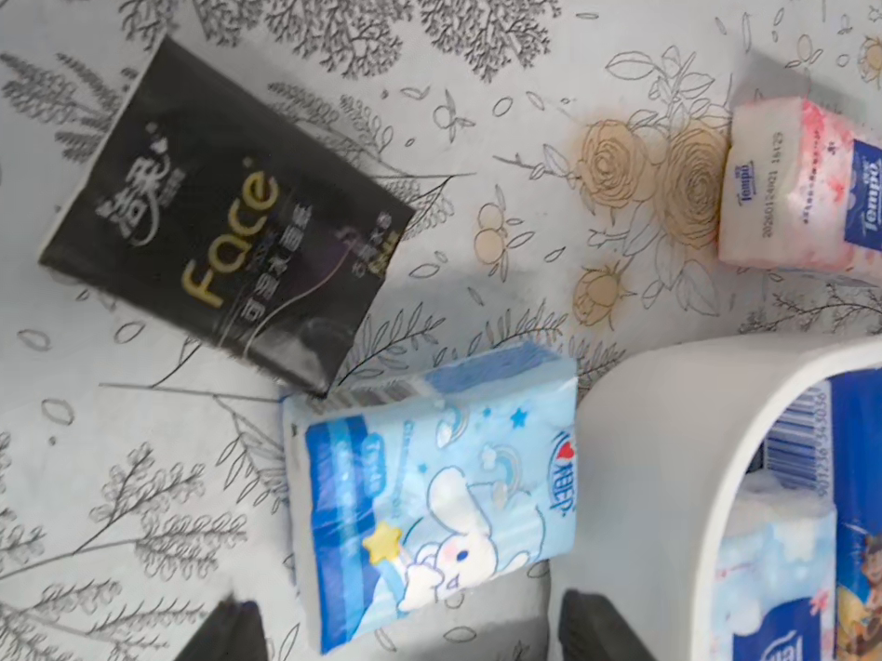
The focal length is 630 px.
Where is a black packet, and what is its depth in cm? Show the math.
Location: (221, 219)
Opposite edges: (100, 148), (375, 298)
Size in the image = sqrt((375 - 100)**2 + (298 - 148)**2) = 313 px
Actual size ~ 6.1 cm
Distance from the camera = focal length * actual size / size in the image = 630 * 6.1 / 313 = 12.3 cm
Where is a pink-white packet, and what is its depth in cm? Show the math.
Location: (812, 199)
Opposite edges: (810, 271), (831, 113)
Size in the image = sqrt((831 - 810)**2 + (271 - 113)**2) = 159 px
Actual size ~ 4.9 cm
Distance from the camera = focal length * actual size / size in the image = 630 * 4.9 / 159 = 19.4 cm
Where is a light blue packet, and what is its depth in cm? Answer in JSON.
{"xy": [424, 489], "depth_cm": 14.3}
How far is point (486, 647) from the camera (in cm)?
19.1
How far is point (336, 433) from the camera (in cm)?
13.3
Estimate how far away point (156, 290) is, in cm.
11.9
